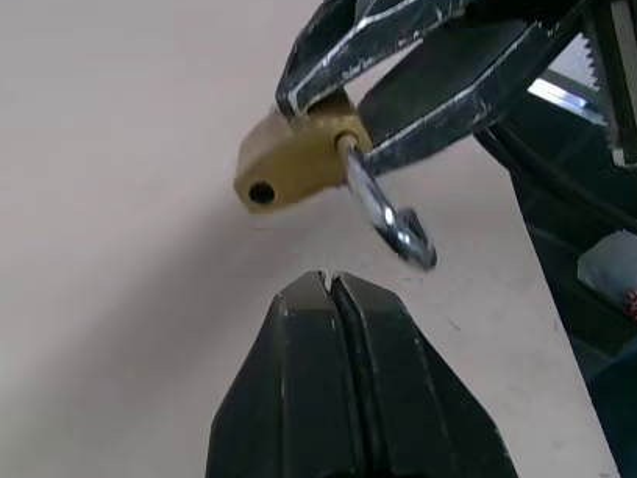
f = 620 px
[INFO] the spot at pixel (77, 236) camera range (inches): 11
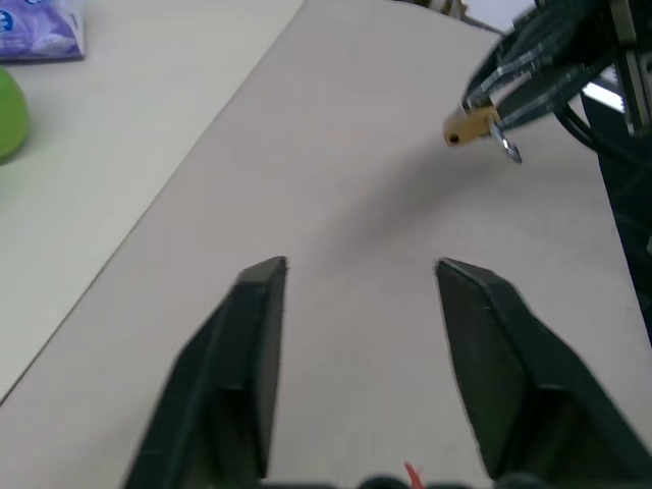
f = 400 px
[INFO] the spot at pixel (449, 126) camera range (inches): 7
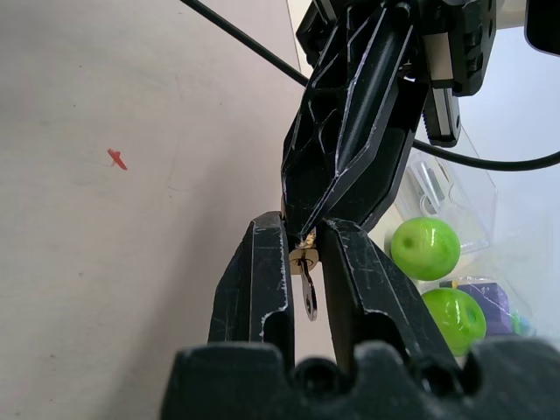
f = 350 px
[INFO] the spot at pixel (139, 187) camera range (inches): 8
